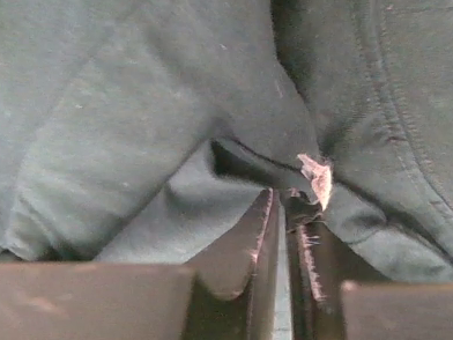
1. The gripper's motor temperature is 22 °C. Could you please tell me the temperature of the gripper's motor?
The gripper's motor temperature is 22 °C.
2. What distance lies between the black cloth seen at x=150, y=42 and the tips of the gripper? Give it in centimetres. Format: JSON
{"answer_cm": 6.5}
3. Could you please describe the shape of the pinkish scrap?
It has an irregular shape with ragged edges.
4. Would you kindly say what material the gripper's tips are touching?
The gripper's tips are touching dark grey fabric.
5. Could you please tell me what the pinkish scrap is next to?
The tips of the gripper
